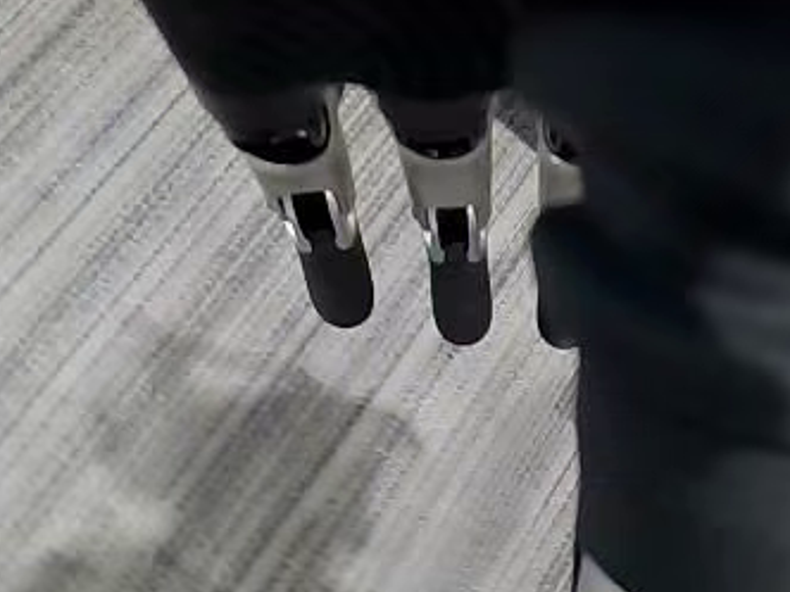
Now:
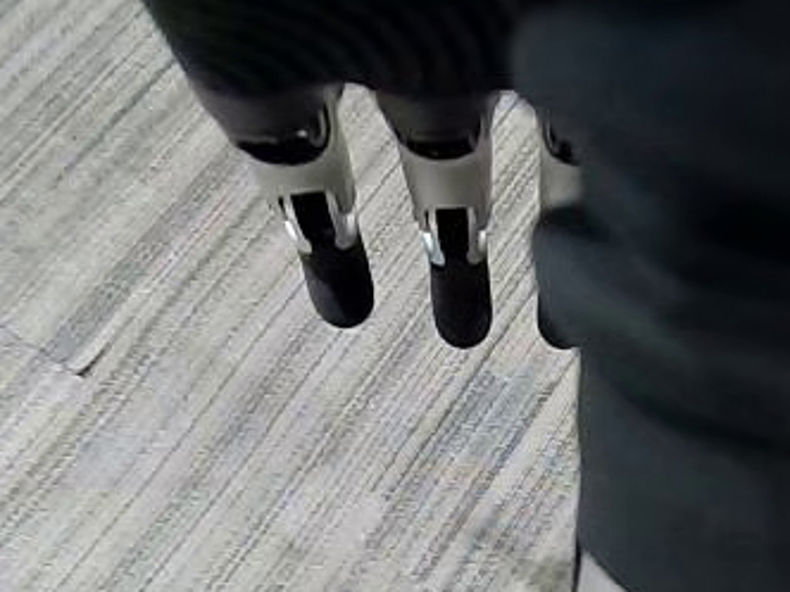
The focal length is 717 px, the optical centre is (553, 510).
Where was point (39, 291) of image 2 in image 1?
out of view
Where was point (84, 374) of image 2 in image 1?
out of view
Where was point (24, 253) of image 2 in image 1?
out of view
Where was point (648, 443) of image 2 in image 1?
on the gripper
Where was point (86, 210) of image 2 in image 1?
out of view
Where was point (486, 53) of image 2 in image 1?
on the gripper
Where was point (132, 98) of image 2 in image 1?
out of view
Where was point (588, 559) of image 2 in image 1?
on the gripper
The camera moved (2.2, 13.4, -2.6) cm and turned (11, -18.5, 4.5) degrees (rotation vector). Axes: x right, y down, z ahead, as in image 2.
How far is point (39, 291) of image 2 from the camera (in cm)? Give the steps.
Match in image 1: out of view, so can't triangulate
Depth ≈ 63.4 cm
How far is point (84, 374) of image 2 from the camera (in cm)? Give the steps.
Match in image 1: out of view, so can't triangulate
Depth ≈ 61.0 cm
